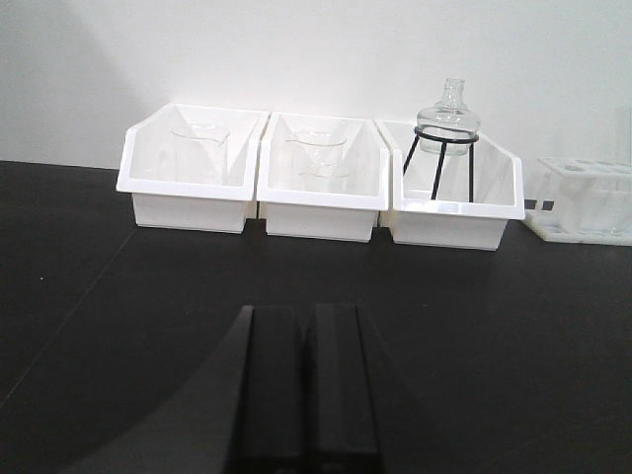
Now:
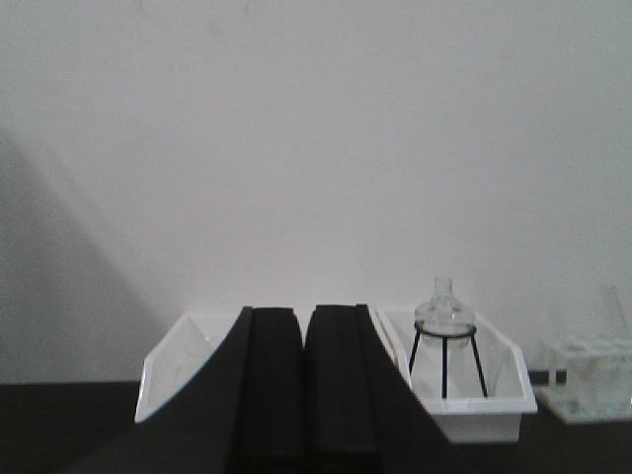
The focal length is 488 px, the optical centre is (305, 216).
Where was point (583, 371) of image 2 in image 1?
[574, 194]
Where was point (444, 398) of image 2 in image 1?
[433, 199]
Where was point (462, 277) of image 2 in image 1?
[470, 94]
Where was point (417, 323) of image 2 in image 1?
[417, 128]
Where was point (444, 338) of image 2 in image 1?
[444, 142]
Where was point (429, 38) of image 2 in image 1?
out of view
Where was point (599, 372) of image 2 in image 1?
[591, 196]
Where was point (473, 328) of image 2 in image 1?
[476, 136]
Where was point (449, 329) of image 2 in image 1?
[451, 134]
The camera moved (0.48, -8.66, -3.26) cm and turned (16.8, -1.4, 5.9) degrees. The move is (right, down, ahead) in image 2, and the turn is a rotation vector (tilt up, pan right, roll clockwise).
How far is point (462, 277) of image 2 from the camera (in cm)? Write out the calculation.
In image 1: (470, 94)
Lens distortion: small
Corrected for the turn = (470, 94) rotated by (-16.8, 1.4, -5.9) degrees = (472, 223)
Parallax in y = 223 - 277 = -54 px
Pixels from centre = 223 - 216 = 7 px
Depth = (focal length · move down - pixels from centre · move ahead) / parallax = (488 · (-8.66) - 7 · (-3.26)) / (-54) = (-4226.08 - (-22.82)) / (-54) = -4203.26 / (-54) = 77.8 cm
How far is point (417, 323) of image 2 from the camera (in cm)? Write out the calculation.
In image 1: (417, 128)
Lens distortion: small
Corrected for the turn = (417, 128) rotated by (-16.8, 1.4, -5.9) degrees = (426, 260)
Parallax in y = 260 - 323 = -63 px
Pixels from centre = 260 - 216 = 44 px
Depth = (focal length · move down - pixels from centre · move ahead) / parallax = (488 · (-8.66) - 44 · (-3.26)) / (-63) = (-4226.08 - (-143.44)) / (-63) = -4082.64 / (-63) = 64.8 cm
